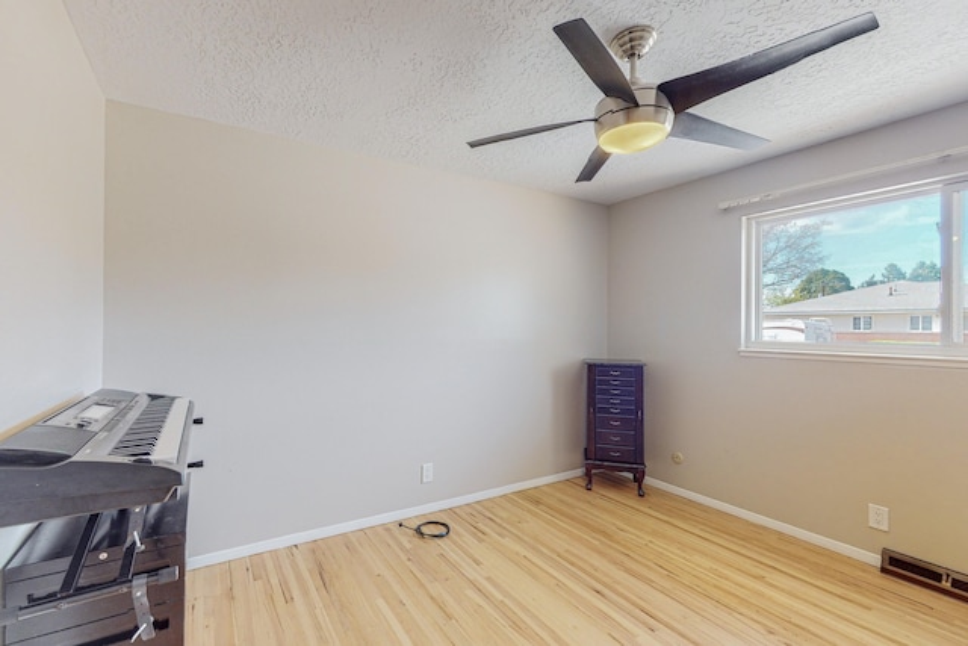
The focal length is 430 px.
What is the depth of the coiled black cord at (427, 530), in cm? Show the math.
Edges: (398, 526), (450, 526)
Actual span ≈ 32.9 cm
Apparent span = 450 − 398 = 52 px
Depth = focal length × actual span ÷ apparent span = 430 × 32.9 ÷ 52 = 272.1 cm
